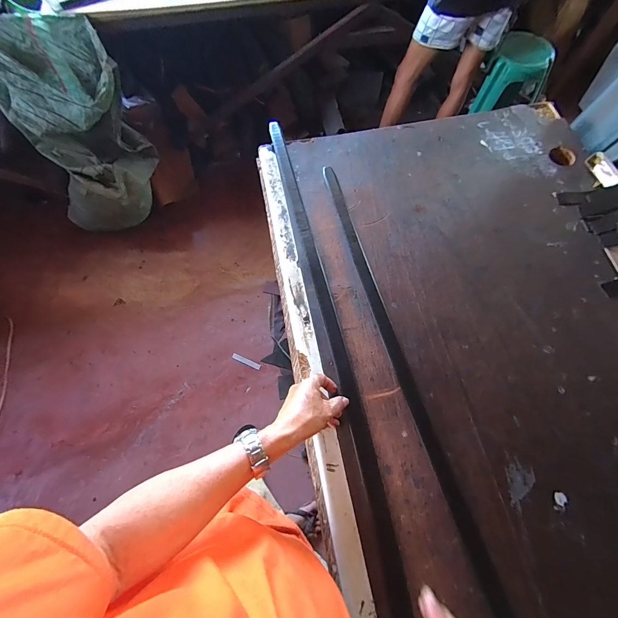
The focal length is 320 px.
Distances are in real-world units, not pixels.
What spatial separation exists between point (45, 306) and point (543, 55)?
2.538 m

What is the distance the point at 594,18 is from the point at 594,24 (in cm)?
4.7

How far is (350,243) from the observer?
2.211ft

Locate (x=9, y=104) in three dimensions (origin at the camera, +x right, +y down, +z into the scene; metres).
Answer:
(-1.232, -0.842, 1.302)

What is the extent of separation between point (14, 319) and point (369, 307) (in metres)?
1.707

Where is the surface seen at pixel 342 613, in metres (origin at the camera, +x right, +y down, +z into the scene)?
(0.037, 0.331, 0.344)

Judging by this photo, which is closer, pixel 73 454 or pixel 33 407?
pixel 73 454

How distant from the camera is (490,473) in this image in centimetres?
49.6

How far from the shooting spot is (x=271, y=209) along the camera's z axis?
72.3 cm

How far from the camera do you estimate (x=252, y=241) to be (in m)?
1.698

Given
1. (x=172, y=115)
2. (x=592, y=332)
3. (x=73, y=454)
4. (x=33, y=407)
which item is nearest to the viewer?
(x=592, y=332)

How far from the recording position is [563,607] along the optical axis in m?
0.437

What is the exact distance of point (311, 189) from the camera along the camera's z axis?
2.396ft

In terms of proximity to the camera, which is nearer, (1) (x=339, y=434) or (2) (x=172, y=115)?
(1) (x=339, y=434)

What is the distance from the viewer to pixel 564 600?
0.441 m

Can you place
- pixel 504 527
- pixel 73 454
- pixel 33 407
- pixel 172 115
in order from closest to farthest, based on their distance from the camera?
pixel 504 527, pixel 73 454, pixel 33 407, pixel 172 115

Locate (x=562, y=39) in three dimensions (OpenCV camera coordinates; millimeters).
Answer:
(1552, -1650, 1937)

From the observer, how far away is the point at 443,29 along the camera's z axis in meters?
1.237

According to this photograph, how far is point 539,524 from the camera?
47.2 cm

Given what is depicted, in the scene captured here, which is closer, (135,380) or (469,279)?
(469,279)

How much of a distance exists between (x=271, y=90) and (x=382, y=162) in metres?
1.341

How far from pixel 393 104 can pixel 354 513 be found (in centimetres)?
169.2

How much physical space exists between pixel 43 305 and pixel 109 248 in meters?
0.402
